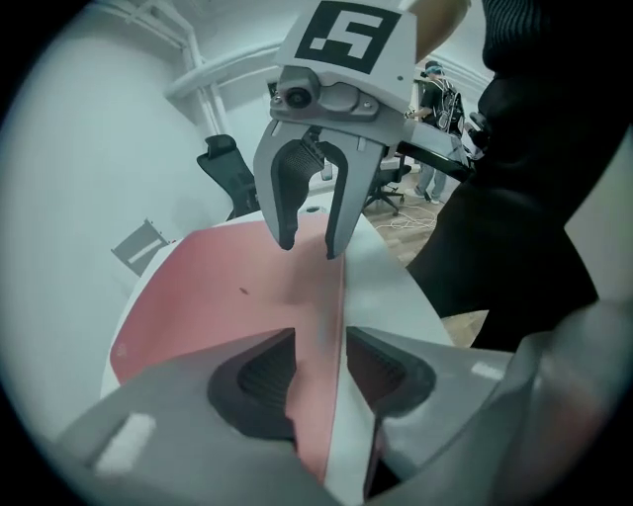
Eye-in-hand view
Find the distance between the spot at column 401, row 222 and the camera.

about 134.0 cm

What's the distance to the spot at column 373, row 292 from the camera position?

about 14.9 cm

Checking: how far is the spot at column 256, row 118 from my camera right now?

about 152.7 cm

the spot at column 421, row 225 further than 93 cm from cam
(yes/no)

yes

